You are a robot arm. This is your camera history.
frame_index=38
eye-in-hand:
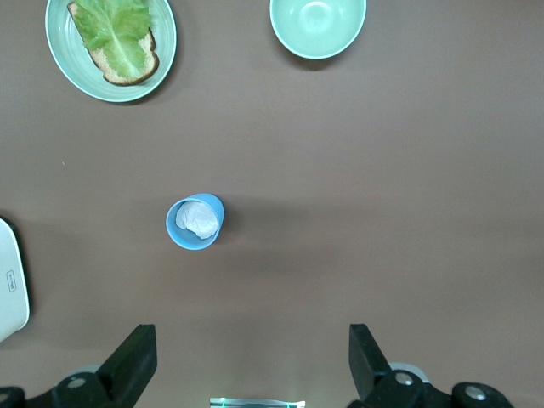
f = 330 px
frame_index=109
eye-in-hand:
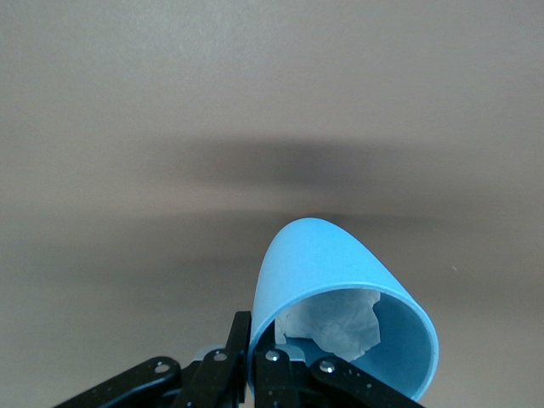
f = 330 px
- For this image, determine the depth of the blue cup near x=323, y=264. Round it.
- about 6 inches
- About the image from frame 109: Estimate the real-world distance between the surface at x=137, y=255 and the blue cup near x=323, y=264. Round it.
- about 6 inches
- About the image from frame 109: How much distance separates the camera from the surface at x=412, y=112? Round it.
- about 9 inches
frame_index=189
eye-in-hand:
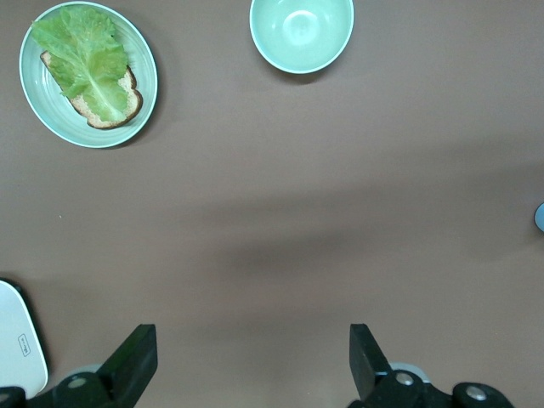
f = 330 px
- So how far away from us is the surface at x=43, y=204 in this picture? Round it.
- about 21 inches
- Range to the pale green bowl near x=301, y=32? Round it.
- about 18 inches
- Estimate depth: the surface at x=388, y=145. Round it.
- about 20 inches
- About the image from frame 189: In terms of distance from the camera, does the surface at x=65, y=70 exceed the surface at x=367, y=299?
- no
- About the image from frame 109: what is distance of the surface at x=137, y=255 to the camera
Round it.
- about 10 inches
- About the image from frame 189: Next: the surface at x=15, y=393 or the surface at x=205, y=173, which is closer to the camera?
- the surface at x=15, y=393
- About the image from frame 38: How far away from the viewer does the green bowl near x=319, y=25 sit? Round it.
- about 20 inches
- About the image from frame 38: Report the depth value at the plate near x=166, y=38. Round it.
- about 20 inches
